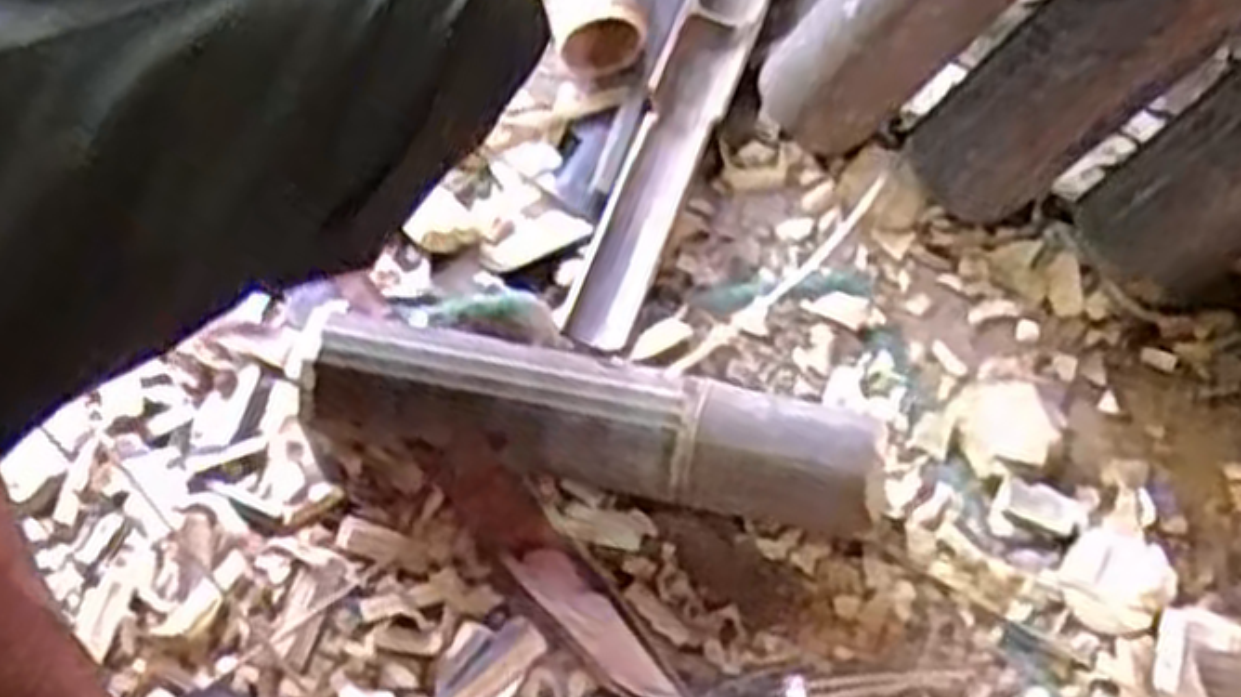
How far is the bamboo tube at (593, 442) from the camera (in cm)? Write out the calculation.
Endpoints: (305, 366), (885, 480)
Real size: about 26.9 cm
Apparent size = sqrt((885 - 305)^2 + (480 - 366)^2) = 591 px
Focal length: about 1490 px
Depth = focal length * real size / apparent size = 1490 * 26.9 / 591 = 67.8 cm
